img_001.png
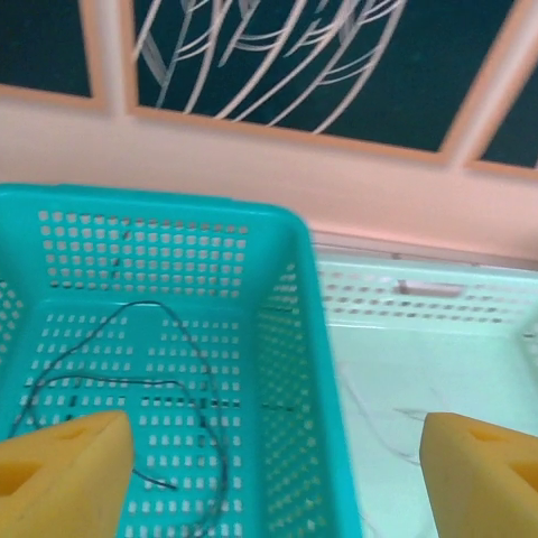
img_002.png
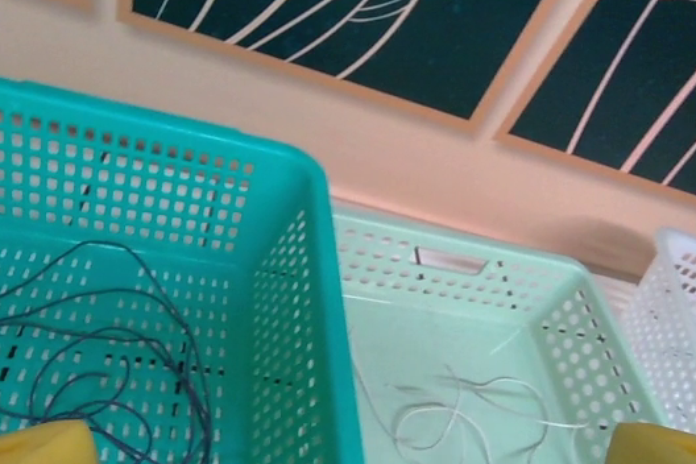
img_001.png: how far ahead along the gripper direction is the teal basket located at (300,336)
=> 18.4 centimeters.
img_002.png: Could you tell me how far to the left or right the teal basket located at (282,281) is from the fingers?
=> Left 4.4 centimeters.
